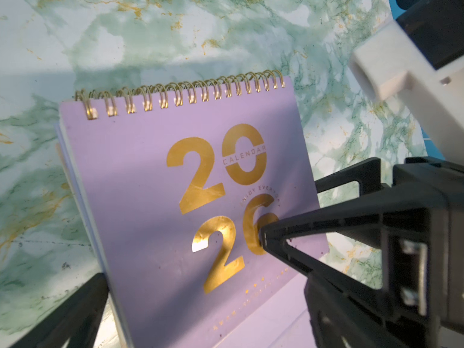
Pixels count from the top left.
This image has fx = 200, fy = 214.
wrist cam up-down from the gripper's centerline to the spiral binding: up: 0.077 metres
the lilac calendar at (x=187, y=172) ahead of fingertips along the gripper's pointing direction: 0.034 metres
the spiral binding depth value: 0.130 metres
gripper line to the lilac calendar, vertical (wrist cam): up: 0.038 metres
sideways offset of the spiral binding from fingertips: right: 0.019 metres
